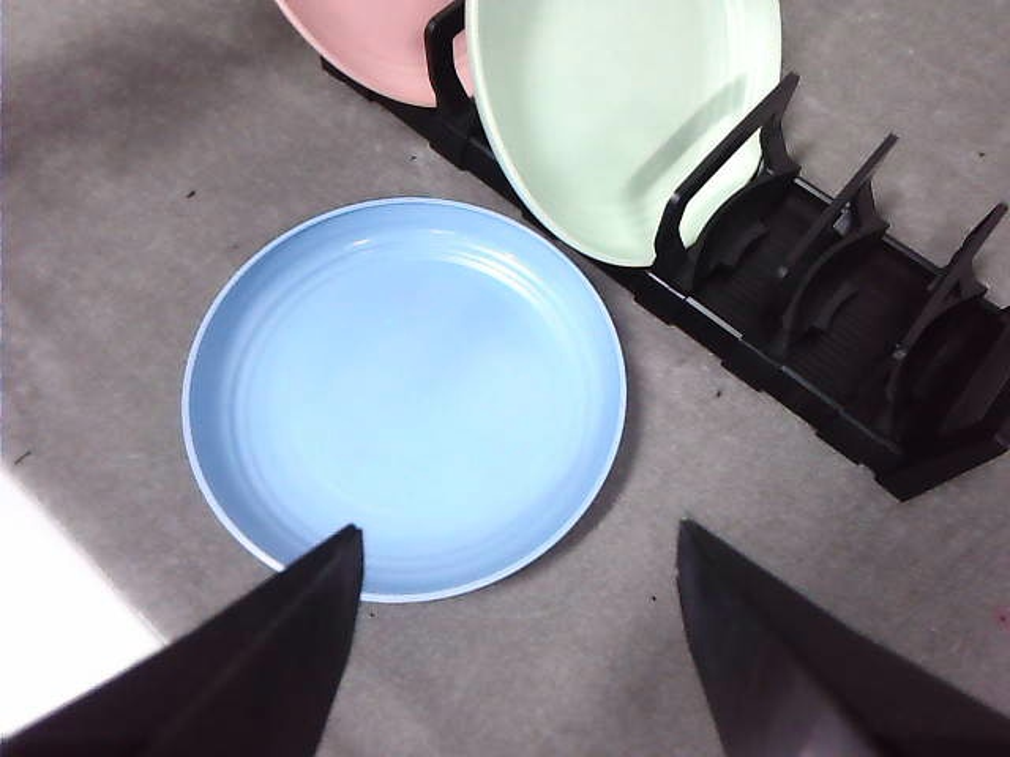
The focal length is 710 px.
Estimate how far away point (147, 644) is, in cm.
30.0
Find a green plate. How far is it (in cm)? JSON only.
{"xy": [616, 111], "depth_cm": 35.9}
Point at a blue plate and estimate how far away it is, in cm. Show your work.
Pixel: (403, 396)
Endpoints: (201, 324), (608, 471)
Apparent size = sqrt((608 - 201)^2 + (471 - 324)^2) = 433 px
Actual size ≈ 19.9 cm
Depth = focal length * actual size / apparent size = 710 * 19.9 / 433 = 32.6 cm
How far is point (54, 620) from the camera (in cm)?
30.1
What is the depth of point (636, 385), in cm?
35.8
